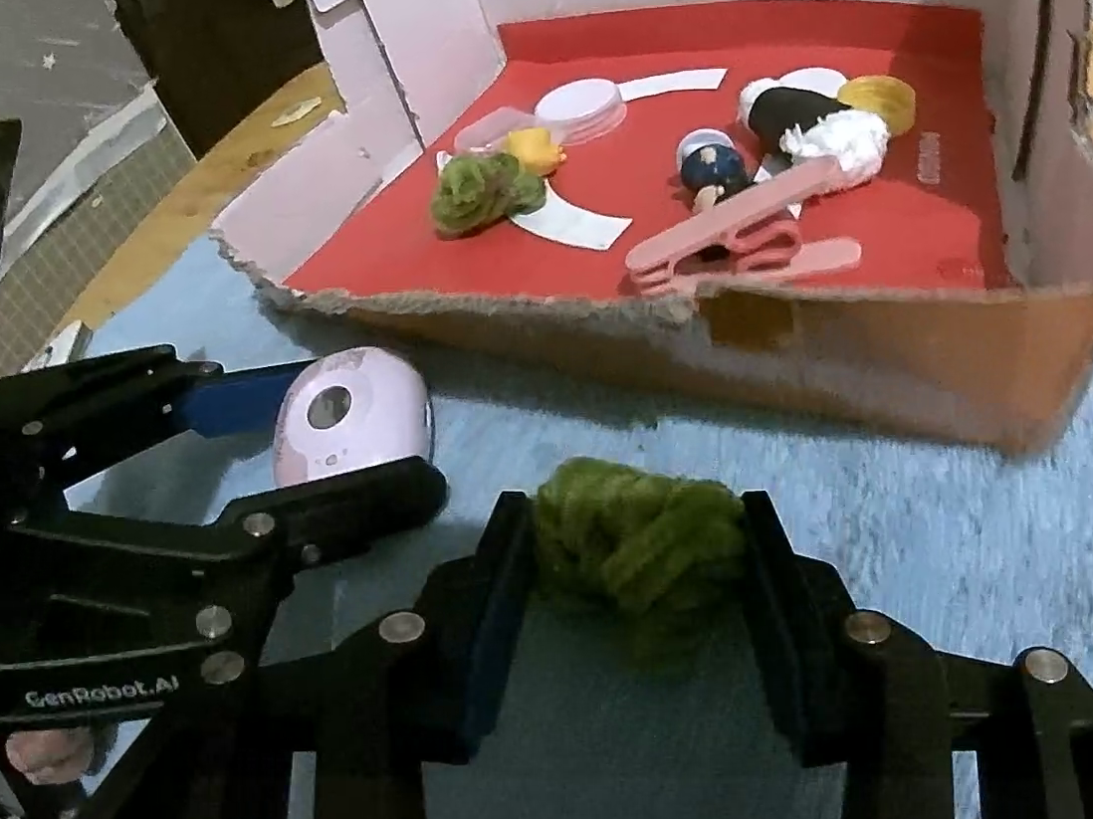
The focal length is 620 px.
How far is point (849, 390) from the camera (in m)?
0.118
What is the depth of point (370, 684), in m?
0.063
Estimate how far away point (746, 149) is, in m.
0.221
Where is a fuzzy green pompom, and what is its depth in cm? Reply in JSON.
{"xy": [482, 187], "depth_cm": 20.1}
